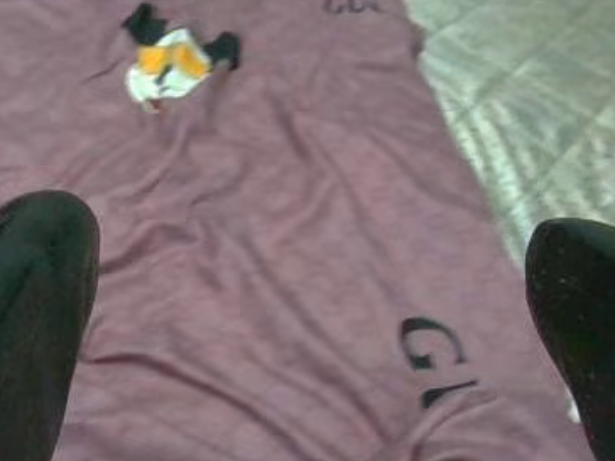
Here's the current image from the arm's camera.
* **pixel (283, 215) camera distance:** 50.8cm.
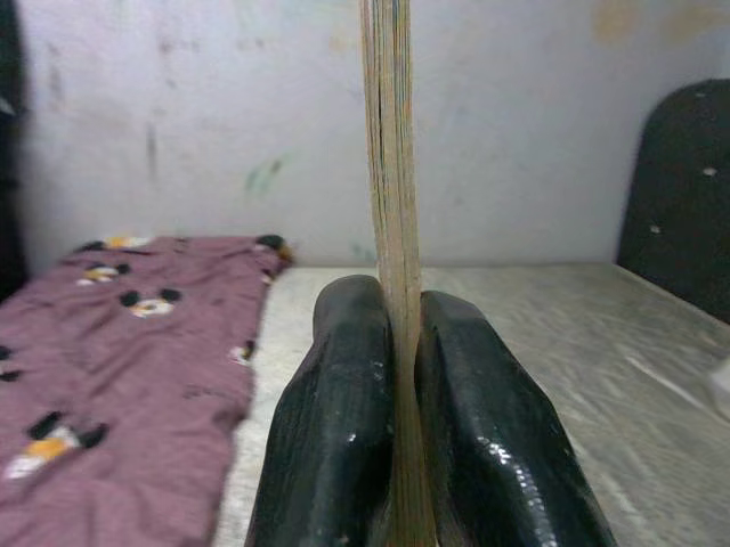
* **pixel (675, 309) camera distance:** 117.6cm.
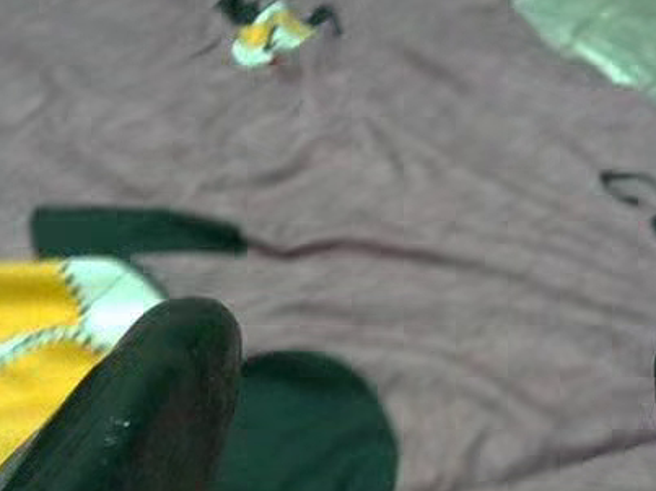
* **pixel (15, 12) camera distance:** 62.0cm.
